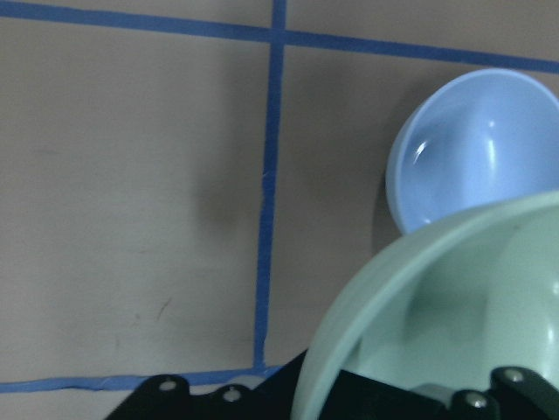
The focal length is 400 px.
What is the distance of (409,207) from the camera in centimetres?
30.5

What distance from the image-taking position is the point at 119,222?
0.897ft

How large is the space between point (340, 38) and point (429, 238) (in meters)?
0.211

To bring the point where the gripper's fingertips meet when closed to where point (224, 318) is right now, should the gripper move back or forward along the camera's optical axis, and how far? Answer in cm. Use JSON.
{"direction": "forward", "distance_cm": 13.4}

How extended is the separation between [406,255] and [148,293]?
0.689 feet

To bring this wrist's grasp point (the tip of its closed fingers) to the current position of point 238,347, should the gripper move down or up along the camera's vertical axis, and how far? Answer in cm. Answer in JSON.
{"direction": "down", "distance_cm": 4.3}

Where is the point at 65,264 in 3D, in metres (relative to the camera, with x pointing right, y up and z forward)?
(-0.144, -0.035, 0.269)

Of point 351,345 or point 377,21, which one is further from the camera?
point 377,21

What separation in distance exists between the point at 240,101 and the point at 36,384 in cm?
23.7

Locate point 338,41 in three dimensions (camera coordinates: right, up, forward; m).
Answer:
(0.040, 0.121, 0.290)

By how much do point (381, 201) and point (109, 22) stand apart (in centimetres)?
22.4

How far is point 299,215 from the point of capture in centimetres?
29.7

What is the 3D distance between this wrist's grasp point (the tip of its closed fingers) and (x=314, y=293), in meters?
0.146

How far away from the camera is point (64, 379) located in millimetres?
276

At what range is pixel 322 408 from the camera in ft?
0.363

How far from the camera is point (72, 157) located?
26.4 cm

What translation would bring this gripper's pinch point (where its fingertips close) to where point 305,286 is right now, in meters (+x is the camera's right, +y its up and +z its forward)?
(0.005, 0.001, 0.144)

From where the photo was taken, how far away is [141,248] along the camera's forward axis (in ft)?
0.912

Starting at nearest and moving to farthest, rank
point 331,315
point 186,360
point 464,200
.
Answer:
point 331,315 → point 186,360 → point 464,200

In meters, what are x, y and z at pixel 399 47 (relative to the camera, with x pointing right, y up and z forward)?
(0.087, 0.121, 0.299)

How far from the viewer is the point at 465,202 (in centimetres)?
31.7

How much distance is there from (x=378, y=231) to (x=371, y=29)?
14.8 cm

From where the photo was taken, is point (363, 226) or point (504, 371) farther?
point (363, 226)

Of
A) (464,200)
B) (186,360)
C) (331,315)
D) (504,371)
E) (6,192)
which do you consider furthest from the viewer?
(464,200)

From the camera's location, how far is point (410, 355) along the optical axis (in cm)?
15.6

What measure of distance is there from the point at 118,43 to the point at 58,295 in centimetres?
17.0

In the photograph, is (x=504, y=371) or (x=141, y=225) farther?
(x=141, y=225)
